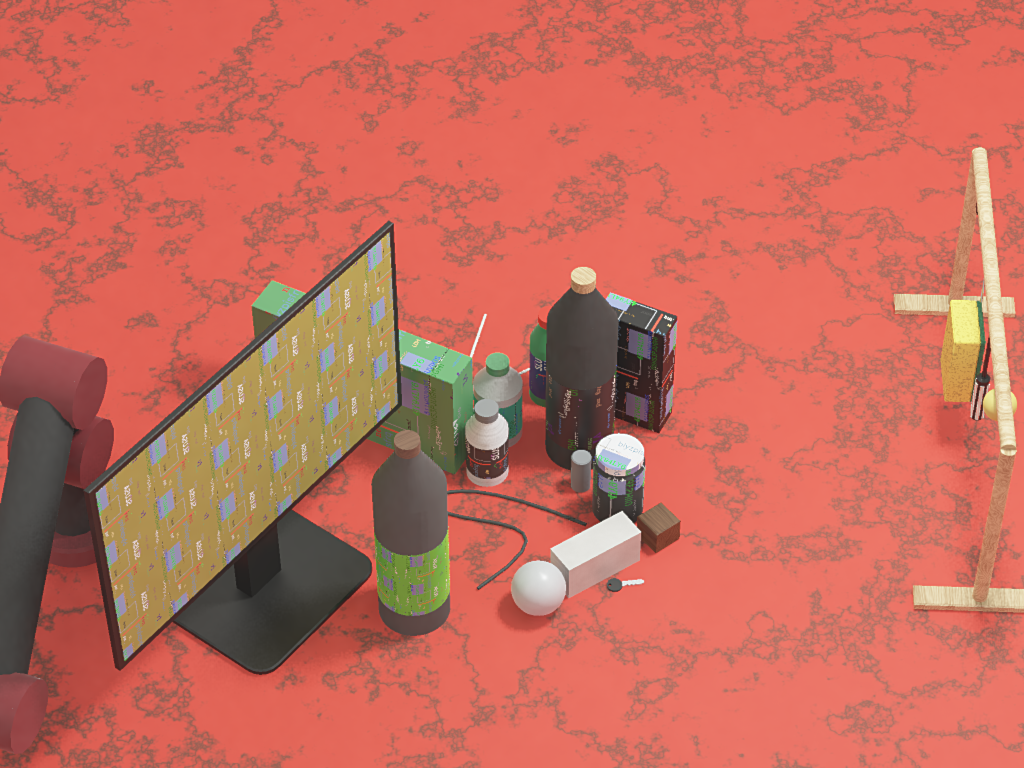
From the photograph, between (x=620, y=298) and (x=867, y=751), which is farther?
(x=620, y=298)

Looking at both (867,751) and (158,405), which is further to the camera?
(158,405)

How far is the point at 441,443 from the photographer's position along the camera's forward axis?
3.558 metres

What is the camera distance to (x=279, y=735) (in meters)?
3.320

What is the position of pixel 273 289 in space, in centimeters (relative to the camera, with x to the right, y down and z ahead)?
(-30.2, -12.0, 357.1)

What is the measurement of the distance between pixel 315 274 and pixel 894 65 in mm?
927

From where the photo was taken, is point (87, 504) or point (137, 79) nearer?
point (87, 504)

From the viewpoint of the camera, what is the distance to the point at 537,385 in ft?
11.948

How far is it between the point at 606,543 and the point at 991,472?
52.3 cm

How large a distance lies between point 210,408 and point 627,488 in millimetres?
594

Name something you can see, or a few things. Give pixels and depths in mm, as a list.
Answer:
- bottle [580, 370]: 3452 mm
- block [597, 553]: 3432 mm

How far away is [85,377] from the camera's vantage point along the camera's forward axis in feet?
10.801

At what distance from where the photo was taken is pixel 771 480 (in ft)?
11.753

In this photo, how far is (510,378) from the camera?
3552mm

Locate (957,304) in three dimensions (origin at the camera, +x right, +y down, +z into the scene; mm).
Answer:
(554, -99, 3511)

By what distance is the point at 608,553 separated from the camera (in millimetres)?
3442

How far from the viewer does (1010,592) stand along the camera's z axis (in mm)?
3446

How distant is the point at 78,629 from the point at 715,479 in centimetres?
82.0
